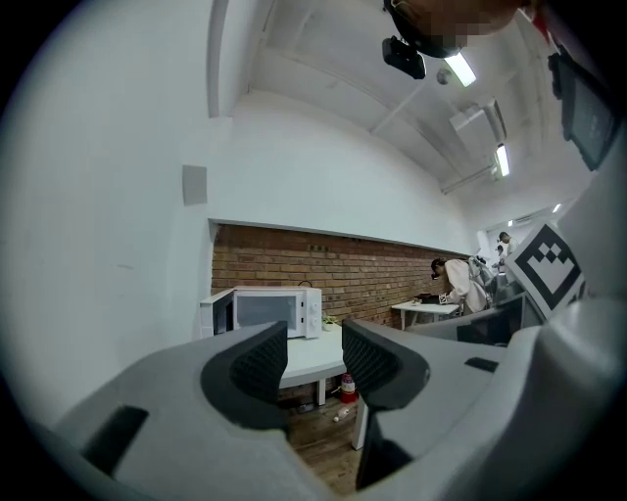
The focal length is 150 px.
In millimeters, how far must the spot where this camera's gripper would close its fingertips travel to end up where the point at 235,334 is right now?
65

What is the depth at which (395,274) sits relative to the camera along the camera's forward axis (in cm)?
150.7

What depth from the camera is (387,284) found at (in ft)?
4.687

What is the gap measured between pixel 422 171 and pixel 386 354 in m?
3.328

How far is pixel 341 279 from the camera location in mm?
1228

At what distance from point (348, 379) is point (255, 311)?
1016 mm

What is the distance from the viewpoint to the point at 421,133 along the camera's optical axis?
1.674 metres

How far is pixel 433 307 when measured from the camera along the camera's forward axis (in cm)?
108.0

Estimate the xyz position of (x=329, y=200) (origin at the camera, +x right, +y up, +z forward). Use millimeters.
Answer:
(126, 402, 1155)

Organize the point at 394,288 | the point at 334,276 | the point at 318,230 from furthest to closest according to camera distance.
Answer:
the point at 394,288 > the point at 334,276 > the point at 318,230

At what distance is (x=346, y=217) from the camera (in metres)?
1.190

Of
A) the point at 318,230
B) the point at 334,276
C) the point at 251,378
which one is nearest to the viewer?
the point at 251,378

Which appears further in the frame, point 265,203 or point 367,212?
point 367,212

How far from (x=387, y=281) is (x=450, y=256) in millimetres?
1951

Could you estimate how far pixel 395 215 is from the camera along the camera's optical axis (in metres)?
1.490

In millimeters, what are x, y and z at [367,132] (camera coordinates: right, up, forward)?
(767, 1677, 1713)

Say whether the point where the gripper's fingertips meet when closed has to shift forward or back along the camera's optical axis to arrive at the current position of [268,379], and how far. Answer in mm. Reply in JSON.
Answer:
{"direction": "back", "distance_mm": 31}

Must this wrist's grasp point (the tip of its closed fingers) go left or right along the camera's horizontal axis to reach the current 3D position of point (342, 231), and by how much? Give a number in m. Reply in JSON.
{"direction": "right", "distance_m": 0.216}

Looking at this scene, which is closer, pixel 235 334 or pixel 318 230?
pixel 235 334

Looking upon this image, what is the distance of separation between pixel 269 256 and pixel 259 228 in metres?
0.226

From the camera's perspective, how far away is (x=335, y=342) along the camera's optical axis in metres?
0.621

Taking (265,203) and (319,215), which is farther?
(319,215)

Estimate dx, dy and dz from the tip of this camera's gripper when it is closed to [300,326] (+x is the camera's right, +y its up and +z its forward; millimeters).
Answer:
(-76, -324, 565)

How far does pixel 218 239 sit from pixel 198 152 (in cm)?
56.8

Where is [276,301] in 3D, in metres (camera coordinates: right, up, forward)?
(-0.176, -0.247, 0.664)

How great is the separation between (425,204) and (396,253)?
3.687 feet

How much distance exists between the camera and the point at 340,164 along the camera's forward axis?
1.299 m
